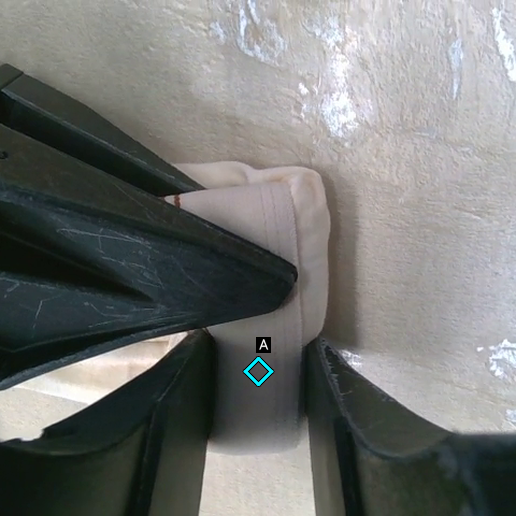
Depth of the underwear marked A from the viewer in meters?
0.132
